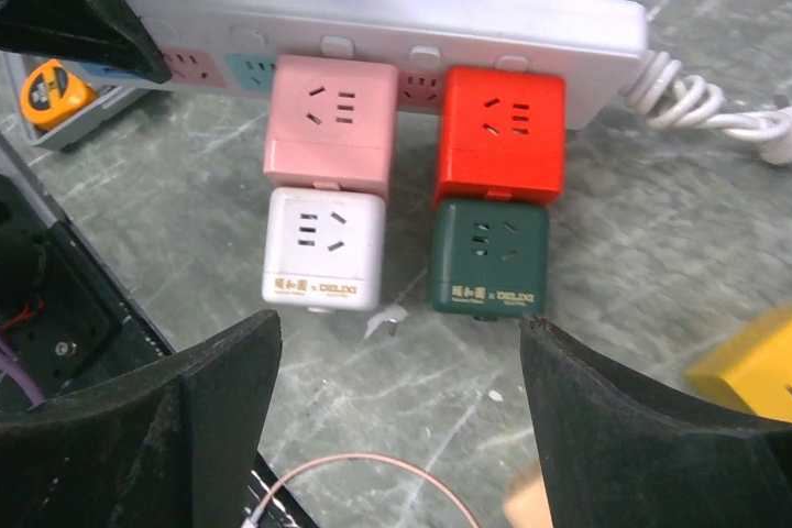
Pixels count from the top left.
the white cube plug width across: 5.5 cm
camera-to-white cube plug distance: 22.6 cm
